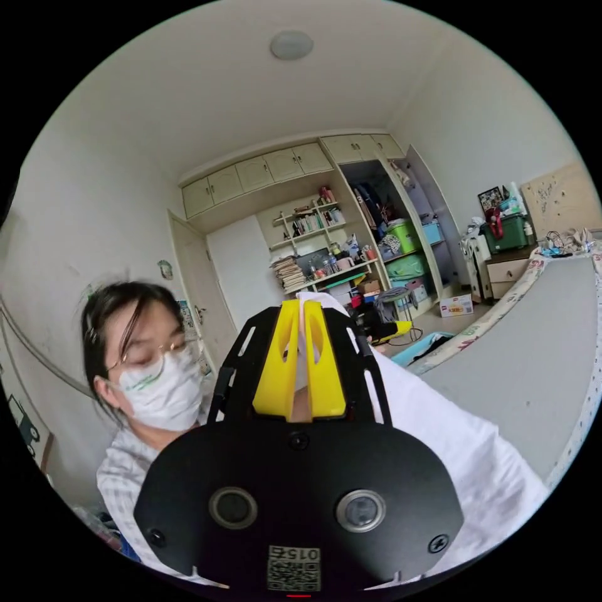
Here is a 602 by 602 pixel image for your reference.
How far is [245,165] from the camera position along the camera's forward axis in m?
2.050

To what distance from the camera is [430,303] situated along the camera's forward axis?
7.199 ft

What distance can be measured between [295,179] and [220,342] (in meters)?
2.490

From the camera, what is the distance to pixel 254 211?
8.747ft

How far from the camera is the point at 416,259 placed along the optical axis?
2.126 meters

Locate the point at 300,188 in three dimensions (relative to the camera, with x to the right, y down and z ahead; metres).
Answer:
(-0.024, -1.797, 2.388)

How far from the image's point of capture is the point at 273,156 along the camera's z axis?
2.042 m

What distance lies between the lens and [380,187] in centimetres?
232.7

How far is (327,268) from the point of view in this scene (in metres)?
2.229

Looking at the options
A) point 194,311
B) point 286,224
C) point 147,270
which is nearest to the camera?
point 147,270

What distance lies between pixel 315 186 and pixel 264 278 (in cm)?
167.9

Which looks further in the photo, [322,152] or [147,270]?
[322,152]

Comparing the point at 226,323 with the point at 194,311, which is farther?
the point at 226,323

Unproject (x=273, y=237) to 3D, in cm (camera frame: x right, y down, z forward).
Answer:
(-45.1, -110.2, 274.6)

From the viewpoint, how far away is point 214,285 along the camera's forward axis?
8.679 ft

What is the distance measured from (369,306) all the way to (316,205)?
172.5cm

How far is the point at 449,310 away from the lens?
5.521 feet

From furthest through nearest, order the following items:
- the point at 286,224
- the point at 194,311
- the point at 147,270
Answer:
the point at 286,224
the point at 194,311
the point at 147,270

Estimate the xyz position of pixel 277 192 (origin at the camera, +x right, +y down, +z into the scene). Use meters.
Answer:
(-0.359, -1.690, 2.328)

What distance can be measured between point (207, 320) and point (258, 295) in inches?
37.44

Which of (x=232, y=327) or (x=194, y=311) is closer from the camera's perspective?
(x=194, y=311)

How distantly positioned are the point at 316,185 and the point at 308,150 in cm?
57.1

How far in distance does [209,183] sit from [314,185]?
5.212ft
